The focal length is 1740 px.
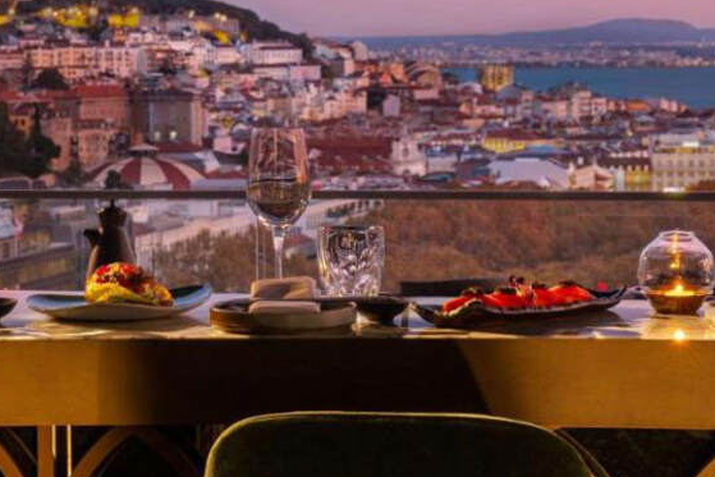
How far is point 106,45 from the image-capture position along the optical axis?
23.1 ft

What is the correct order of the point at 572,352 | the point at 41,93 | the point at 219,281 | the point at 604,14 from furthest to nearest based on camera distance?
the point at 604,14
the point at 41,93
the point at 219,281
the point at 572,352

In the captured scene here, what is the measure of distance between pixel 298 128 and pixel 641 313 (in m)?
0.53

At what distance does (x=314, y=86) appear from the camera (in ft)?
21.1

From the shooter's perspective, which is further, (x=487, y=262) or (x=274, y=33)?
(x=274, y=33)

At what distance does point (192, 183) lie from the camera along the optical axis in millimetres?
5118

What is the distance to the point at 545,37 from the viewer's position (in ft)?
25.1

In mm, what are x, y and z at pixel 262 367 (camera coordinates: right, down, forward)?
(-118, 160, 2176)

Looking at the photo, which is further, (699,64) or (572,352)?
(699,64)

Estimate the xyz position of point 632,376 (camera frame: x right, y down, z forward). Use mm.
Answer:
(330, 165, 2134)

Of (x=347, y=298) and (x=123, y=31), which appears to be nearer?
(x=347, y=298)

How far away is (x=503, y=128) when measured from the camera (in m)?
6.02

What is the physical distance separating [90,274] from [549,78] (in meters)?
4.13

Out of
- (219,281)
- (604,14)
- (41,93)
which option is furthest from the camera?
(604,14)

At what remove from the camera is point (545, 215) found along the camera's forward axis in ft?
15.1

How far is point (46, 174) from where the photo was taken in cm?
609

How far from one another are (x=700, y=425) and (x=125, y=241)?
0.91m

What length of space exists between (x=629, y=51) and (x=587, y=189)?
2513mm

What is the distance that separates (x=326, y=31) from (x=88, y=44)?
5.90ft

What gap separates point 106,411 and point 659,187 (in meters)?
3.19

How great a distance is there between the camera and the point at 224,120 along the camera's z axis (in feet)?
19.0

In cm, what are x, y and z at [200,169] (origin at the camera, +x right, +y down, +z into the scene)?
(-47, -21, 518)

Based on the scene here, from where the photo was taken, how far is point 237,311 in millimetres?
2197
